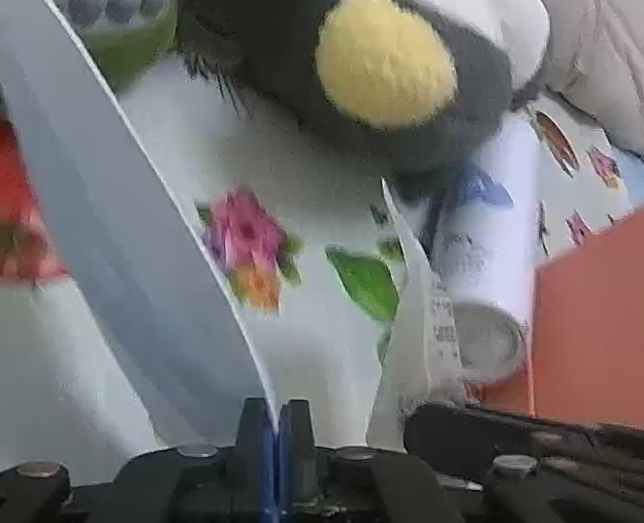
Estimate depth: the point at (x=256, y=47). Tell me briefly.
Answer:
Close to 33.5 centimeters.
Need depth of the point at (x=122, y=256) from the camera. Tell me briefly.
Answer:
Approximately 13.8 centimeters.
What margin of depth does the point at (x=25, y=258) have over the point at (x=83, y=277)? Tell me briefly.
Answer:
About 8.6 centimeters.
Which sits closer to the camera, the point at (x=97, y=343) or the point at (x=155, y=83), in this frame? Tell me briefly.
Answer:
Going with the point at (x=97, y=343).
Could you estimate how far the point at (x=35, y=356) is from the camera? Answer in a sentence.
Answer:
The camera is 21.6 centimeters from the point at (x=35, y=356).
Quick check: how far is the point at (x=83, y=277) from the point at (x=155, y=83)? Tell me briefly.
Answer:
approx 19.0 centimeters
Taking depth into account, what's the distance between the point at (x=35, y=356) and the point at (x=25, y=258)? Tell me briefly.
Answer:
3.5 centimeters
